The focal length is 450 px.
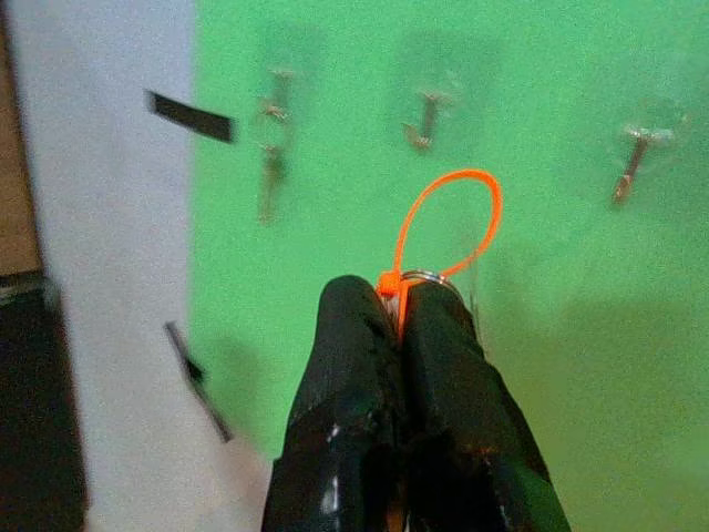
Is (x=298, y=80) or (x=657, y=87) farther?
(x=298, y=80)

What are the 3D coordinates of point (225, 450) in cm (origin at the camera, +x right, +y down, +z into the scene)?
(-12.1, 17.4, 41.1)

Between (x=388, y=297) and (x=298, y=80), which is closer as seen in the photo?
(x=388, y=297)

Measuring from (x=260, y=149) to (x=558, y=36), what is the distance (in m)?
0.171

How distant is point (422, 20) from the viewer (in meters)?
0.193

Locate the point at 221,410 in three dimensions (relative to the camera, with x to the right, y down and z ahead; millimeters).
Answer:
(-120, 132, 396)

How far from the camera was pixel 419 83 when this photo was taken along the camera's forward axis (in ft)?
0.661

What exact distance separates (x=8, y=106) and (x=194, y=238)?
323 millimetres

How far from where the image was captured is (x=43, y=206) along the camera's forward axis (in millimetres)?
541

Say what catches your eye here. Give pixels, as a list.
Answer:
- green wall [553, 365]

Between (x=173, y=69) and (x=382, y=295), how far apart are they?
0.937 ft

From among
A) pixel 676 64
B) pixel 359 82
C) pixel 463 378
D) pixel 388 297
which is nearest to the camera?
pixel 463 378

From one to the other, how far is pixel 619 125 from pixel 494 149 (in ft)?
0.151

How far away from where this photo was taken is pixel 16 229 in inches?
21.29

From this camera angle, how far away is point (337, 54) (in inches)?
8.78

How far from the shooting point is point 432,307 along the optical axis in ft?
0.267

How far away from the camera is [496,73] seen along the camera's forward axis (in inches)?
7.13

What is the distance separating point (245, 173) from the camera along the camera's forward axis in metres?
0.287
